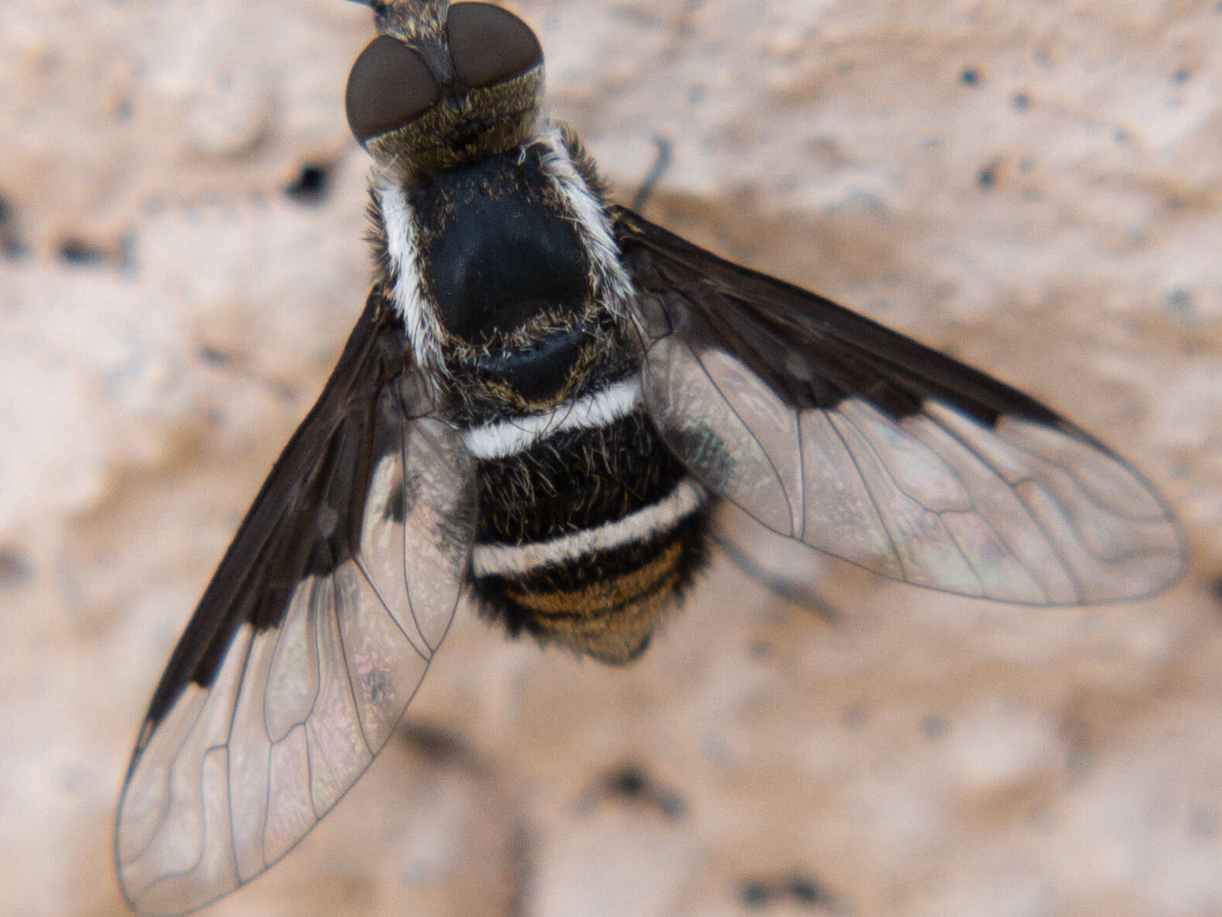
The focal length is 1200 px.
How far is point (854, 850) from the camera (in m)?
0.023
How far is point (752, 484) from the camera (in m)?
0.020
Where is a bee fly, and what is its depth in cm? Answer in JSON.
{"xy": [568, 459], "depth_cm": 1.9}
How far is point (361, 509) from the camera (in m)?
0.020
